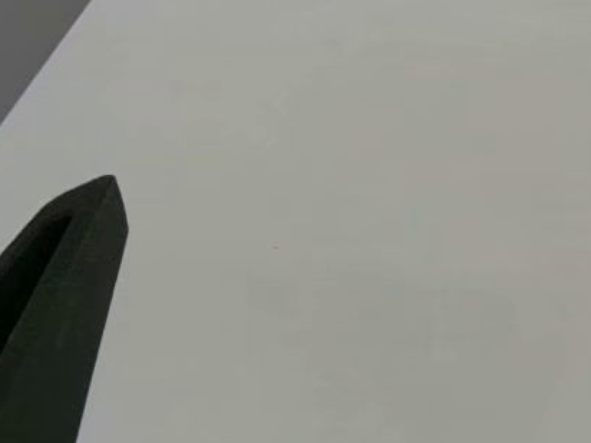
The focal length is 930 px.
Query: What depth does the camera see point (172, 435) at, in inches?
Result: About 14.1 in.
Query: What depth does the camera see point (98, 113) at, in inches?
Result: About 21.0 in.
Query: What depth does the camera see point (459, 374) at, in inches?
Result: About 14.8 in.
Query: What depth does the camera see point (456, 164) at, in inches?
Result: About 19.3 in.
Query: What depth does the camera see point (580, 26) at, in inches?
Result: About 24.1 in.
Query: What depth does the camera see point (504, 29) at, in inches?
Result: About 24.0 in.
